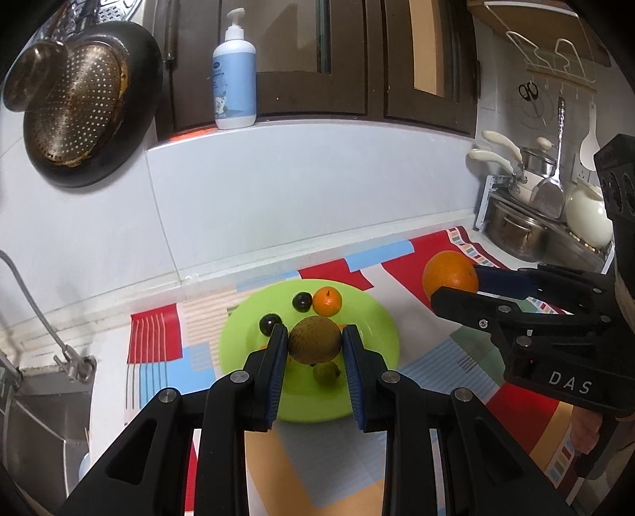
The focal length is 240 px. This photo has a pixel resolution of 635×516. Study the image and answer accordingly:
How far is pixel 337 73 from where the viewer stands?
1.051 ft

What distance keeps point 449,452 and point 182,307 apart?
14.47 inches

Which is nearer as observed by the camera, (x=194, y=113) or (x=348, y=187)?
(x=194, y=113)

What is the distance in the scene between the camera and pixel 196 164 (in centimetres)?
26.6

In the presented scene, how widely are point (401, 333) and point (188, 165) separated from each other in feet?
1.17

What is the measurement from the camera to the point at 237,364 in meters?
0.25

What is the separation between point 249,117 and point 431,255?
1.358 feet

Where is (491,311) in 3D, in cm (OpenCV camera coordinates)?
(8.7, 2.1, 9.5)

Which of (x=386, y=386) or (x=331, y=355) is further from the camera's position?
(x=331, y=355)

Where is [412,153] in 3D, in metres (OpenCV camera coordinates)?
(0.182, -0.215, 0.392)

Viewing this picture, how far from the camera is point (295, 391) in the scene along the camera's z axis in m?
0.23

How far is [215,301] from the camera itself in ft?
1.13

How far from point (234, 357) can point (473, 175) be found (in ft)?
2.14

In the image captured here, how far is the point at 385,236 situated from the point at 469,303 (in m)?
0.36

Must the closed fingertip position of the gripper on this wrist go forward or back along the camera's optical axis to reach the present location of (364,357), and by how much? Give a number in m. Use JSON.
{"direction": "back", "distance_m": 0.036}

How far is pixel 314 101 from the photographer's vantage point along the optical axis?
1.113ft

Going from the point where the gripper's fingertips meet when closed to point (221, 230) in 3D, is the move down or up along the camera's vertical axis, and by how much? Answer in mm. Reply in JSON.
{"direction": "up", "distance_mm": 91}

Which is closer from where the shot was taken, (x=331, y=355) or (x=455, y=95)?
(x=331, y=355)

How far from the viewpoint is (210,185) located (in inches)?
11.41

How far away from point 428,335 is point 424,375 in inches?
2.63

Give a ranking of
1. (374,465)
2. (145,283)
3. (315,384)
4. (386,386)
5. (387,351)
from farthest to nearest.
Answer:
(145,283), (387,351), (315,384), (374,465), (386,386)

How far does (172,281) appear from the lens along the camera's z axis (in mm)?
333

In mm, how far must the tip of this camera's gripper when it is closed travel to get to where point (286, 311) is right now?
210

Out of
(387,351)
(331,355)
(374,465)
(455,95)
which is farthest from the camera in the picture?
(455,95)

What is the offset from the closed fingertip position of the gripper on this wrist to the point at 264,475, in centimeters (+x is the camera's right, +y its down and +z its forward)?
(-4.7, 15.6, 3.2)

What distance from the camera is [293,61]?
299mm

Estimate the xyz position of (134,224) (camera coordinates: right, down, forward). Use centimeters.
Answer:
(-24.7, -6.2, 26.4)
